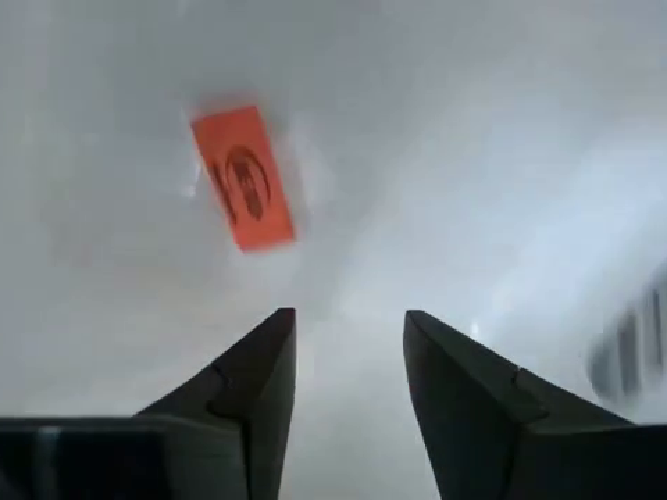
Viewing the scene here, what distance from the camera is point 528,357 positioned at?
0.720 ft

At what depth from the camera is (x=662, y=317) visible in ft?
0.72

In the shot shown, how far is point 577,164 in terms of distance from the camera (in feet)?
0.55

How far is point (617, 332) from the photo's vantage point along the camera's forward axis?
221mm

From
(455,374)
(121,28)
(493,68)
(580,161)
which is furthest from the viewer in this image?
(580,161)

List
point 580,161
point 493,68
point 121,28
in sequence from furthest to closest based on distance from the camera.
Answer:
point 580,161
point 493,68
point 121,28

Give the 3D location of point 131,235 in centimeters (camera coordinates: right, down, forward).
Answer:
(-6.9, -0.5, 15.1)

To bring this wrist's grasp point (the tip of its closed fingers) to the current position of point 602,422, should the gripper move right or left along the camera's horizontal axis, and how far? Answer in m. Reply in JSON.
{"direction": "right", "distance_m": 0.028}

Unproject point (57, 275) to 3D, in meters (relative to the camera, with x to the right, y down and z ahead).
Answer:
(-0.098, 0.009, 0.155)

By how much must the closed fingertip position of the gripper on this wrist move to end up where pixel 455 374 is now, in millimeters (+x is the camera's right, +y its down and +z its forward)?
(14, 1, -34)

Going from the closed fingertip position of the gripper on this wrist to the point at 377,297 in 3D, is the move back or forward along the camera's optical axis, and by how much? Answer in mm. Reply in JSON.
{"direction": "forward", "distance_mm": 75}

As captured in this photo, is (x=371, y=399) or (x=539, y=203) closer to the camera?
(x=539, y=203)

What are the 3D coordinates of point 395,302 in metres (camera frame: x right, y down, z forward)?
(0.025, 0.022, 0.187)

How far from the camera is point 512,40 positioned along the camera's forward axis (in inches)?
5.49

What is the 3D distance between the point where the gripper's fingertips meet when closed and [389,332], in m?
0.09

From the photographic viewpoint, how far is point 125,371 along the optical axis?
183 millimetres

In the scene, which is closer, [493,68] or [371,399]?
[493,68]

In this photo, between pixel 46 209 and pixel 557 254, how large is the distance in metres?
0.19

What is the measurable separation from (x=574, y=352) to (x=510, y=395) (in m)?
0.18

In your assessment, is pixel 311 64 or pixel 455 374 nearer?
pixel 455 374

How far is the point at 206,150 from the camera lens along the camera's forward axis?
0.14m

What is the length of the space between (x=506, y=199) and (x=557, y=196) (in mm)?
21

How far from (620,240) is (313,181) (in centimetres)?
13.3

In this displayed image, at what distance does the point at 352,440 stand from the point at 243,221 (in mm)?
141

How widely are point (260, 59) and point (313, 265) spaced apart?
0.246 ft

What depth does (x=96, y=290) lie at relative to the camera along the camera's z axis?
160 mm

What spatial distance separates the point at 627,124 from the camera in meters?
0.16
